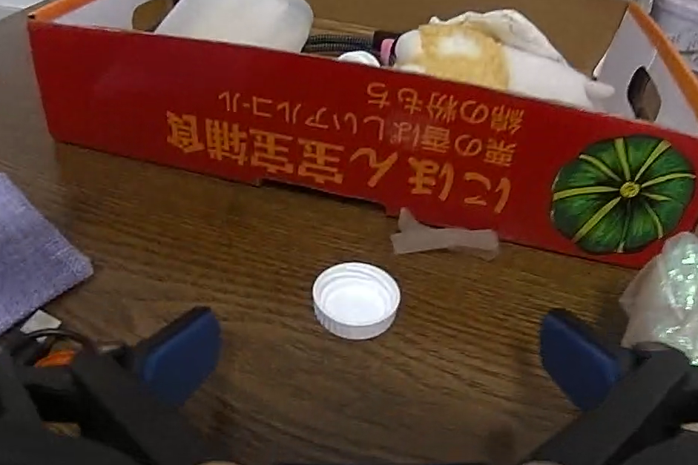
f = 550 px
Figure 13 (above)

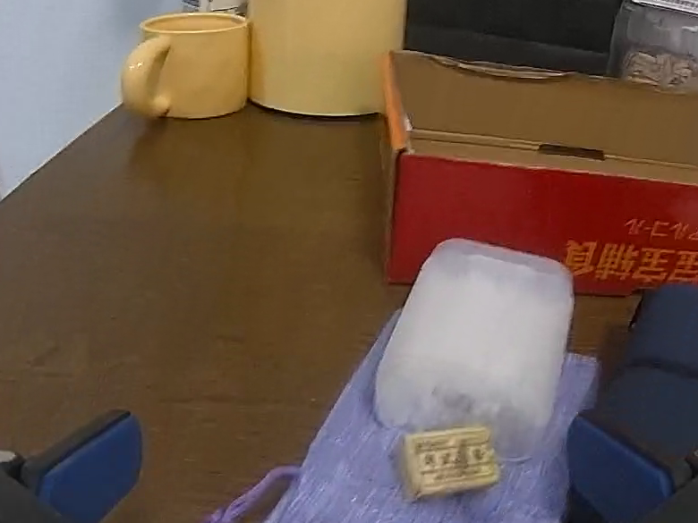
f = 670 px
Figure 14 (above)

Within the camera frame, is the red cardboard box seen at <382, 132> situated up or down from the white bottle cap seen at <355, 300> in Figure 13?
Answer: up
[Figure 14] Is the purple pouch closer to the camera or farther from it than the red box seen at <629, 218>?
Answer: closer
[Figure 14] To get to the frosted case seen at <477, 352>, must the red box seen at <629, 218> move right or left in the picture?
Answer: left
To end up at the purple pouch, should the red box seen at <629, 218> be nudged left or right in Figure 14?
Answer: left
